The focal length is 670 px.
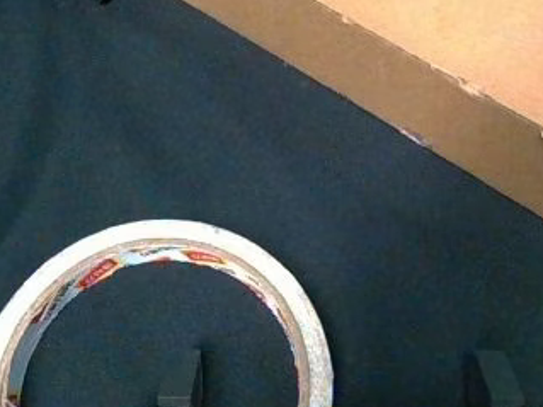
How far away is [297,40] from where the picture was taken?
219mm

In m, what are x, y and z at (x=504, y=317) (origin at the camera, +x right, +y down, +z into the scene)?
(0.067, 0.033, 0.189)

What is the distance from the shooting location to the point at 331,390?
175mm

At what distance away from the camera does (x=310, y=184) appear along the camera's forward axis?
0.691ft

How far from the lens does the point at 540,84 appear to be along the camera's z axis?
22.6 cm

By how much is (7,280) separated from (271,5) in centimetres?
11.6

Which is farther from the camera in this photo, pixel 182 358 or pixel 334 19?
pixel 334 19

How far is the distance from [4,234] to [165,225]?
0.049 meters

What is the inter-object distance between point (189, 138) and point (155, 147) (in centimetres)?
1.1

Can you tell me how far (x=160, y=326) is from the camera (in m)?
0.191

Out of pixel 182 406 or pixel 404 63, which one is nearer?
pixel 182 406

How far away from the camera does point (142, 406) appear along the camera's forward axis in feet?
0.597

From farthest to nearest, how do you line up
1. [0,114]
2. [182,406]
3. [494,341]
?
[0,114]
[494,341]
[182,406]

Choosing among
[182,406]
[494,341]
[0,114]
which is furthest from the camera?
[0,114]

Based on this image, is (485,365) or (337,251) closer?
(485,365)

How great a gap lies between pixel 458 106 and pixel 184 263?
0.092m

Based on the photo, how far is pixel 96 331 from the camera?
7.52 inches

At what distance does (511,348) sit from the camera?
185 millimetres

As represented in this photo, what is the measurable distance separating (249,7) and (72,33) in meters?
0.066

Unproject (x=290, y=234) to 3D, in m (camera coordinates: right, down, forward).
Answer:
(0.006, 0.009, 0.203)

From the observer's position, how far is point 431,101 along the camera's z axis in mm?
197

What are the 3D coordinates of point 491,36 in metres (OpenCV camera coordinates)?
(0.080, -0.061, 0.236)

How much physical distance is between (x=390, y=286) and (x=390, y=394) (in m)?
0.030
